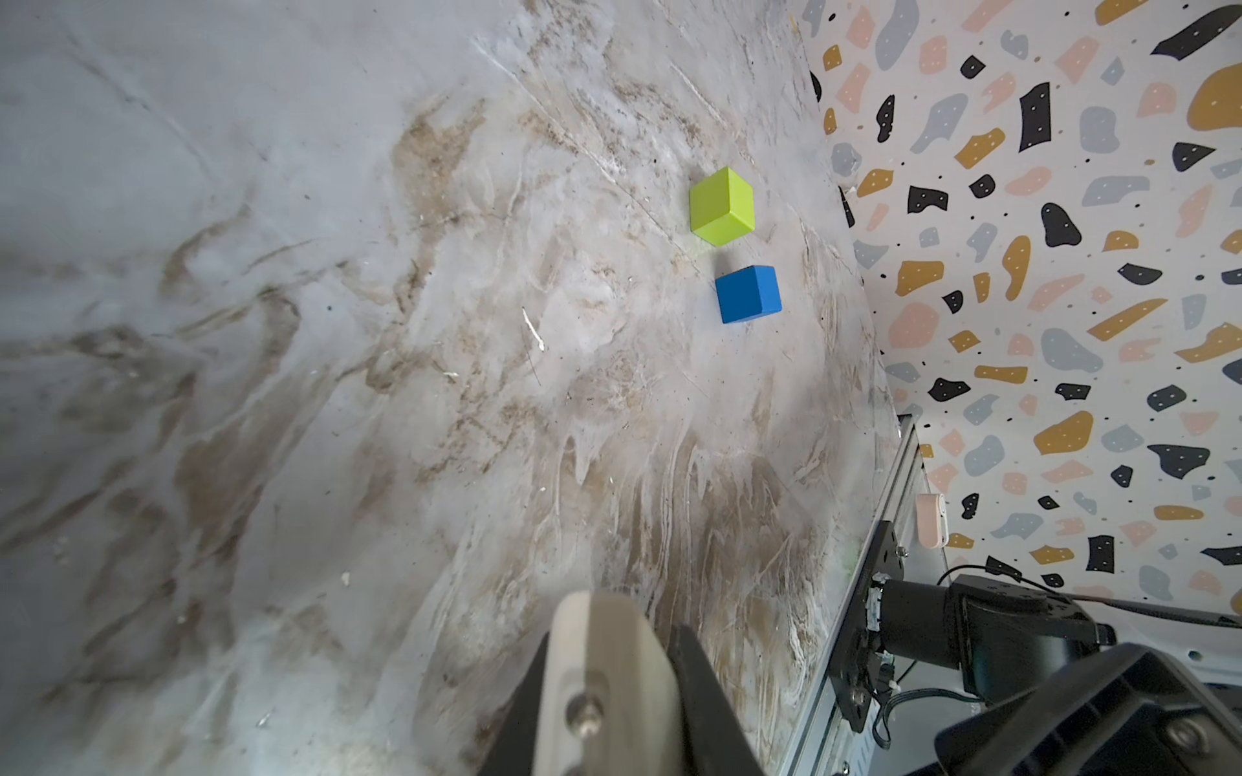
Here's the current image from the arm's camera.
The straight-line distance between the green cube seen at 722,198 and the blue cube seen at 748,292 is 57 mm.
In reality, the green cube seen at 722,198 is 40 mm wide.
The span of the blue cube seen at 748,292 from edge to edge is 38 mm.
